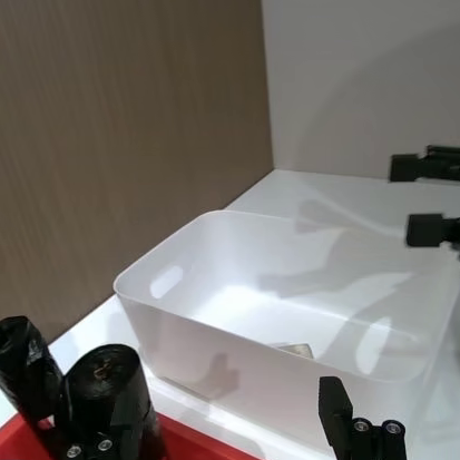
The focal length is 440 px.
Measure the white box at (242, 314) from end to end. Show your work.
True size ≈ 29.2 cm
Opposite edges: (115, 284), (433, 361)
Size in pixels = √((433 − 115)² + (361 − 284)²) = 327 px
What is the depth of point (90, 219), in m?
0.578
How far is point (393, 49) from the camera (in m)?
0.713
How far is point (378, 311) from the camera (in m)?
0.480
